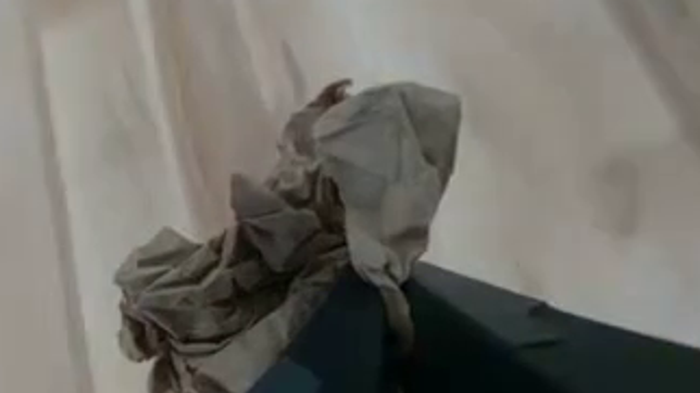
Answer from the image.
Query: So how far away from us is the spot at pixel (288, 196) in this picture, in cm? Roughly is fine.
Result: about 11 cm
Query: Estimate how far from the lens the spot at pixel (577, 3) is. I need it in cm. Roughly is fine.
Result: about 26 cm
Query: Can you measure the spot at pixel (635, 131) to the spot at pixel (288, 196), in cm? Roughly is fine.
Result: about 17 cm
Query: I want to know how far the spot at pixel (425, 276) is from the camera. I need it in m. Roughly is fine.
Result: about 0.10 m
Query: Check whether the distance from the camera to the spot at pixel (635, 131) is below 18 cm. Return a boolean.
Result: false
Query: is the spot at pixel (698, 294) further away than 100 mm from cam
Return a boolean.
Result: true
